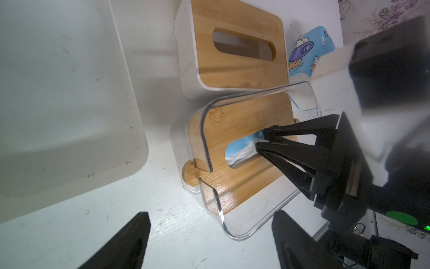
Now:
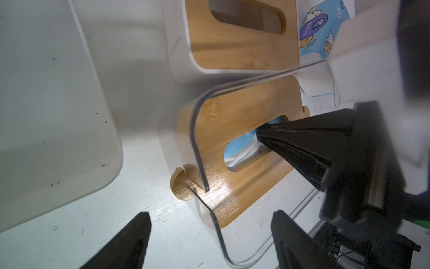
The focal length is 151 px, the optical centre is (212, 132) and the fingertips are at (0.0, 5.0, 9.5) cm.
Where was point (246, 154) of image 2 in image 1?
[243, 155]
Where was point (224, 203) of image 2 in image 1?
[226, 193]
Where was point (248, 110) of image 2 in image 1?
[245, 118]
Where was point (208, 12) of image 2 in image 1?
[212, 45]
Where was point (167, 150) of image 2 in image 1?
[177, 152]
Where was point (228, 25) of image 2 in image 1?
[228, 55]
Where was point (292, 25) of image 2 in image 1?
[281, 53]
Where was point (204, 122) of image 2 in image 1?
[209, 125]
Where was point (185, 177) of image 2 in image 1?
[194, 167]
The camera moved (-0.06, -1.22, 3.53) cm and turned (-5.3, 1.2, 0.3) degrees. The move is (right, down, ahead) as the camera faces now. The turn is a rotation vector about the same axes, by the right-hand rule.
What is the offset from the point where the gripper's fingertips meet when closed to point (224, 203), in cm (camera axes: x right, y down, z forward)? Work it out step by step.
Same point in image 1: (226, 193)
Lens distortion: small
Without the rotation = (226, 193) rotated by (5.3, -1.2, -0.3) degrees = (223, 177)
Disparity in y = 177 − 203 = -26 px
Pixels from centre = 177 − 132 = 45 px
Depth = (focal length × move down − pixels from centre × move ahead) ÷ disparity = (151 × (-1.22) − 45 × 3.53) ÷ (-26) = (-184.22 − 158.85) ÷ (-26) = -343.07 ÷ (-26) = 13.2 cm
Right of the camera ≈ 1.1 cm
Down from the camera ≈ 5.8 cm
From the fingertips = (right, down, depth) − fingertips = (1.1, 5.8, 13.2) − (0.0, 5.0, 9.5) = (1.1, 0.8, 3.7) cm
Between the fingers? no
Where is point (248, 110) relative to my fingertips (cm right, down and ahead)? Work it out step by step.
Same point in image 1: (245, 118)
Lens distortion: small
Without the rotation = (245, 118) rotated by (5.3, -1.2, -0.3) degrees = (242, 104)
Disparity in x = 242 − 248 = -6 px, too small to triangulate
Depth by eye ≈ 13.4 cm
Right of the camera ≈ 3.2 cm
Down from the camera ≈ -1.8 cm
From the fingertips = (right, down, depth) − fingertips = (3.2, -1.8, 13.4) − (0.0, 5.0, 9.5) = (3.2, -6.8, 3.9) cm
Between the fingers? no
